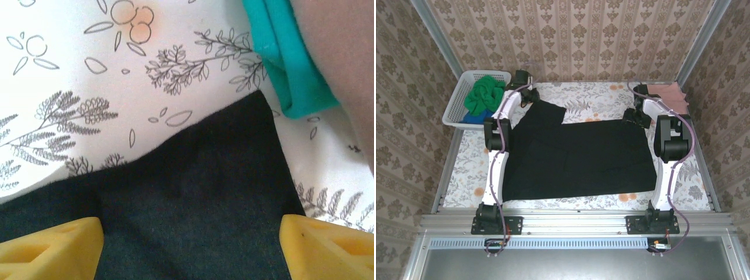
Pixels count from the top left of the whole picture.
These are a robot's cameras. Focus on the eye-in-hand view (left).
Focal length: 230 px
dist the teal t-shirt near column 280, row 52 to the salmon pink t-shirt near column 345, row 58 - 2cm
the salmon pink t-shirt near column 345, row 58 z distance from camera - 6cm
the teal t-shirt near column 280, row 52 depth - 7cm
straight-line distance point column 265, row 194 to point column 23, row 136 - 10cm
point column 138, row 124 camera depth - 9cm
